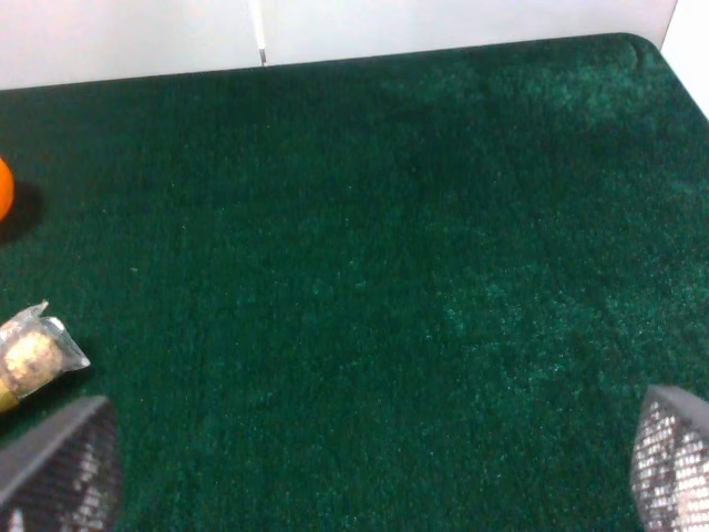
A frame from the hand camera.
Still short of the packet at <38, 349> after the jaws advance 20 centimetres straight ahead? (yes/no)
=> Yes.
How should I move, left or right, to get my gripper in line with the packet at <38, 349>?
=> For the packet at <38, 349>, it's left.
